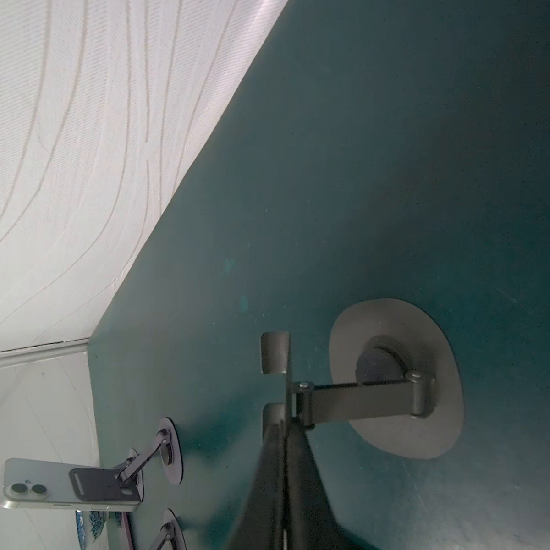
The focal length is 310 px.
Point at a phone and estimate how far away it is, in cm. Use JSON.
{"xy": [34, 484], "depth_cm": 33.4}
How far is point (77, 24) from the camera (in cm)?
23.8
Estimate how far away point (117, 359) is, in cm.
66.7
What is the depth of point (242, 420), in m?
0.303
